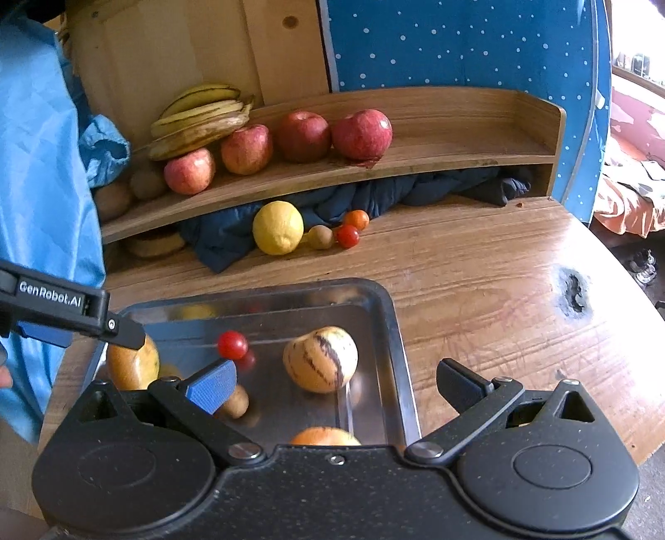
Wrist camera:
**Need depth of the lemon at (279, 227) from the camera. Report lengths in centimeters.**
31.8 cm

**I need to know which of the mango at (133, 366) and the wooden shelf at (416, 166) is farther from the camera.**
the wooden shelf

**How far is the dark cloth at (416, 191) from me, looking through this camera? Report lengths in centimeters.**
37.5 cm

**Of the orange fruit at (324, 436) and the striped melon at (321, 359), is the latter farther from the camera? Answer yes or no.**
yes

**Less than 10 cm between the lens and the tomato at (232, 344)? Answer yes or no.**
no

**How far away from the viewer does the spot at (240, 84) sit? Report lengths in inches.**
13.6 in

